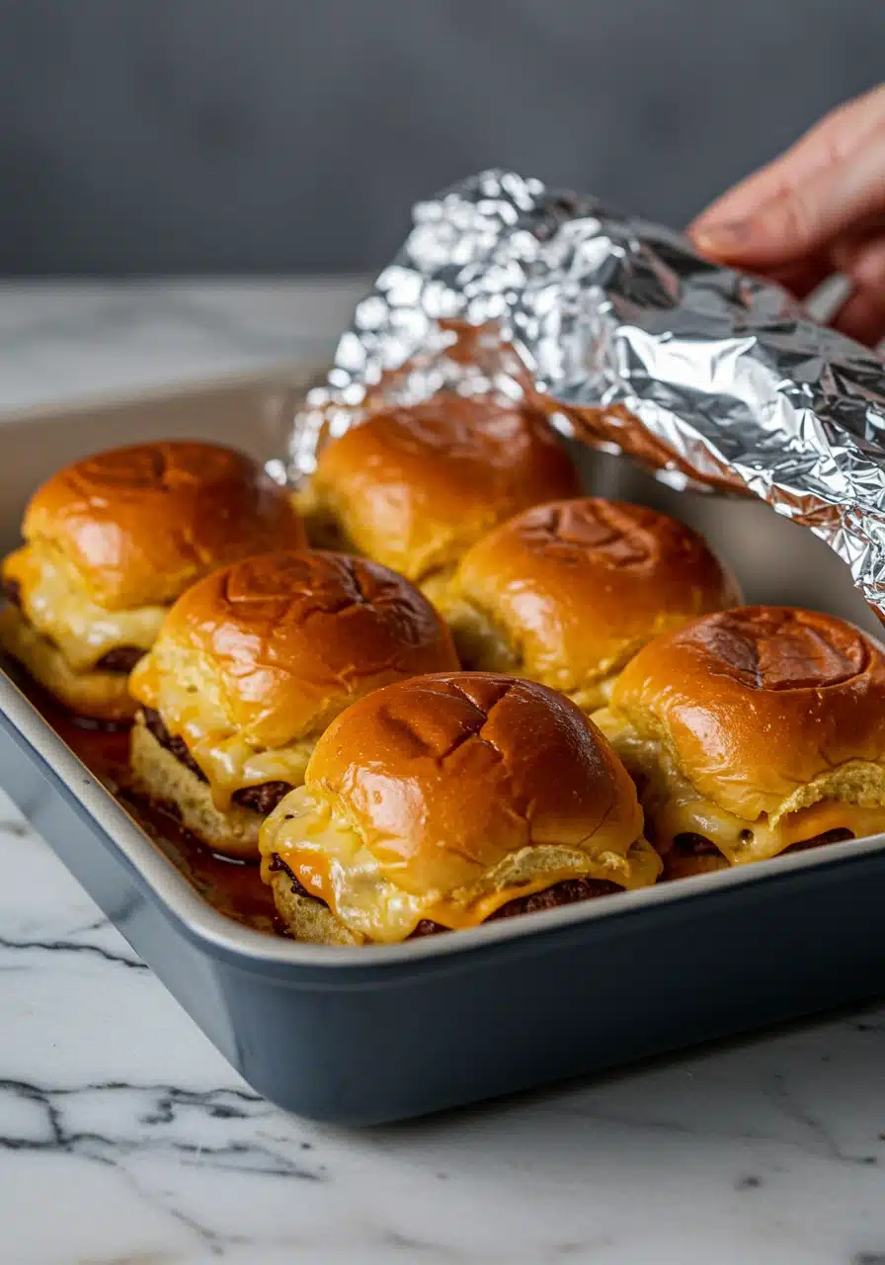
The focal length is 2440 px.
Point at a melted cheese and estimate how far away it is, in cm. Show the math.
Position in the image: (400, 908)
Edge pixels: (263, 863), (650, 882)
Apparent size = √((650 - 263)² + (882 - 863)²) = 387 px
Actual size ≈ 7.1 cm
Distance from the camera = focal length · actual size / apparent size = 2440 · 7.1 / 387 = 44.8 cm
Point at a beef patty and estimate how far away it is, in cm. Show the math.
Position in the image: (506, 911)
Edge pixels: (271, 868), (619, 890)
Apparent size = √((619 - 271)² + (890 - 868)²) = 349 px
Actual size ≈ 6.4 cm
Distance from the camera = focal length · actual size / apparent size = 2440 · 6.4 / 349 = 44.7 cm
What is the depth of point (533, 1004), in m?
0.419
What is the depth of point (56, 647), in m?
0.574
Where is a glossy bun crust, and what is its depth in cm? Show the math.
Position in the image: (450, 809)
Edge pixels: (261, 844), (624, 772)
Apparent size = √((624 - 261)² + (844 - 772)²) = 370 px
Actual size ≈ 6.9 cm
Distance from the camera = focal length · actual size / apparent size = 2440 · 6.9 / 370 = 45.5 cm
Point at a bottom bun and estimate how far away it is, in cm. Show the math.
Position in the image: (334, 933)
Edge pixels: (279, 912), (622, 889)
Apparent size = √((622 - 279)² + (912 - 889)²) = 344 px
Actual size ≈ 6.5 cm
Distance from the camera = focal length · actual size / apparent size = 2440 · 6.5 / 344 = 46.1 cm
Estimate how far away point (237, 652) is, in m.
0.513
